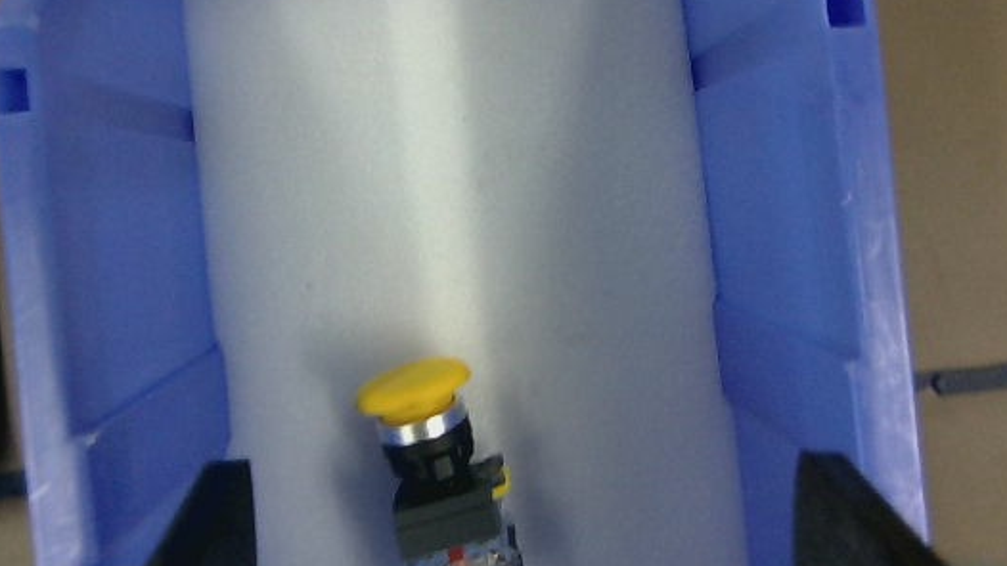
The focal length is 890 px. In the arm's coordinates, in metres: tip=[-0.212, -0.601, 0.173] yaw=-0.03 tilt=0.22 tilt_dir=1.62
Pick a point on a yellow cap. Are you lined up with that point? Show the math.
Yellow cap: at (408, 394)
Where the gripper would land: (498, 368)
Offset right in the picture ≈ -0.029 m
Offset up in the picture ≈ -0.004 m
Picture right, in the arm's axes = (cos(yaw), sin(yaw)) = (cos(-0.03), sin(-0.03)) = (1.000, -0.030)
Picture up, in the arm's axes = (-sin(yaw), cos(yaw)) = (0.030, 1.000)
Move = offset right × picture right + offset up × picture up = -0.029 × (1.000, -0.030) + (-0.004) × (0.030, 1.000) = (-0.029, -0.003) m
New position = tip + move = (-0.212, -0.601) + (-0.029, -0.003) = (-0.241, -0.604) m
Distance to move = √((-0.029)² + (-0.003)²) = 0.029 m
Lined up (within 0.02 m)? 0.029 ≥ 0.02, so no
